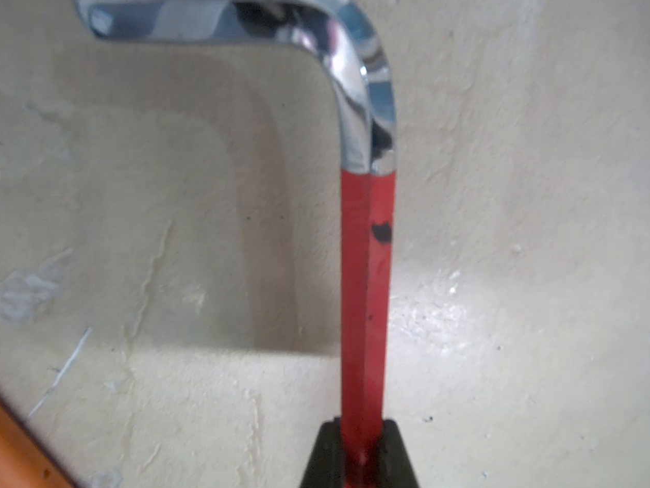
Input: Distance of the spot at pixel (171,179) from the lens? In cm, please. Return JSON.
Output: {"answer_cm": 9.4}
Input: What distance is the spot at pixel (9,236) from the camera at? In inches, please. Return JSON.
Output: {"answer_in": 3.8}
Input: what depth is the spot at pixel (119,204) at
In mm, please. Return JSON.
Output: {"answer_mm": 96}
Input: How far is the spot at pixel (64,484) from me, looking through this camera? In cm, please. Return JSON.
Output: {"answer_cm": 12.1}
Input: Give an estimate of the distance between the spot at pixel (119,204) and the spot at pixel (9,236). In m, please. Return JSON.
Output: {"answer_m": 0.029}
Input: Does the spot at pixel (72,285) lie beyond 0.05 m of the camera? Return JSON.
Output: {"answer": true}
